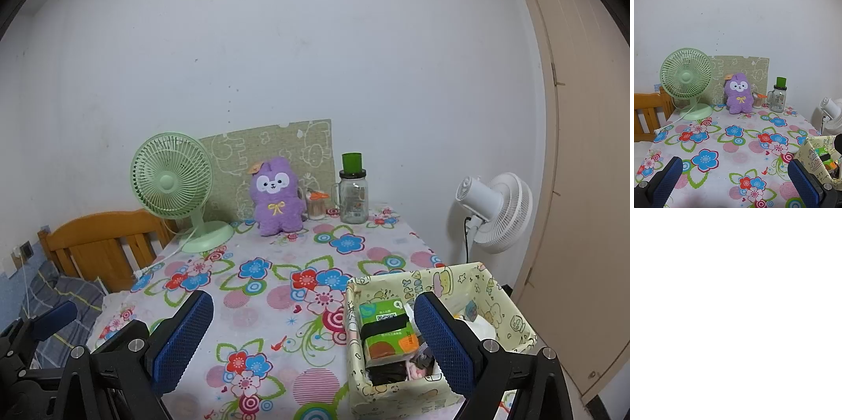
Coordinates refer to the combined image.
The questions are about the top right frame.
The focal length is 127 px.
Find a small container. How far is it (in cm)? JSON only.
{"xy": [757, 101], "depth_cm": 67.7}
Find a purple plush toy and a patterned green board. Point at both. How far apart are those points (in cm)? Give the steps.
Purple plush toy: pixel (739, 96), depth ~ 60.6 cm
Patterned green board: pixel (754, 68), depth ~ 66.7 cm
Difference across the image ~ 19.8 cm
Depth difference = 66.7 - 60.6 = 6.1 cm
Straight-line distance = sqrt(difference across the image**2 + depth difference**2) = sqrt(19.8**2 + 6.1**2) = 20.7 cm
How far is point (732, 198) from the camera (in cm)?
25.1
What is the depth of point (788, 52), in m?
0.633
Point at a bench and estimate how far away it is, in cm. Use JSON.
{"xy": [733, 175], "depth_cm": 31.1}
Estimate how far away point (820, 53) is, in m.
0.640
